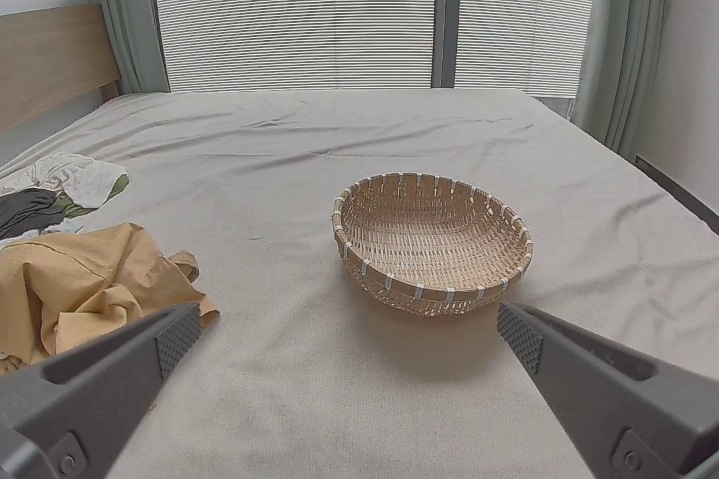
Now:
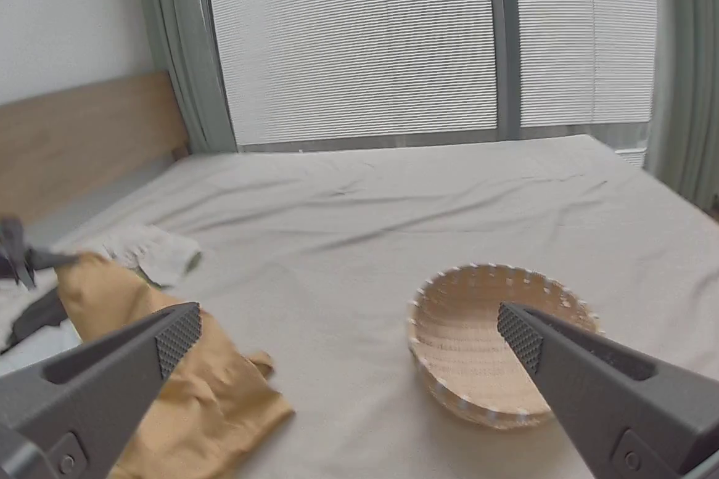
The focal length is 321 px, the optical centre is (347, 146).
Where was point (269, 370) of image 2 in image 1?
[193, 271]
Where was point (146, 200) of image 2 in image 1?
[73, 136]
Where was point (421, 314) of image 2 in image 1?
[347, 211]
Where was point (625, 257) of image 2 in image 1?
[547, 184]
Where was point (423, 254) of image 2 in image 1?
[352, 174]
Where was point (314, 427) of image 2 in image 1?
[239, 327]
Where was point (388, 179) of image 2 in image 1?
[320, 114]
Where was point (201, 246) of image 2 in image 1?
[128, 171]
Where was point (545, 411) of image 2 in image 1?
[473, 294]
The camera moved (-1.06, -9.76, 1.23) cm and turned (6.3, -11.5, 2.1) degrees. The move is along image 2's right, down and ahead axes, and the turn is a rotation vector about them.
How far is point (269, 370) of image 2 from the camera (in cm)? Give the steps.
In image 1: (193, 271)
Lens distortion: too large to triangulate
Estimated depth ≈ 39.8 cm
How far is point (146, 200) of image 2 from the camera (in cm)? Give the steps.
In image 1: (73, 136)
Lens distortion: too large to triangulate
Estimated depth ≈ 110.2 cm
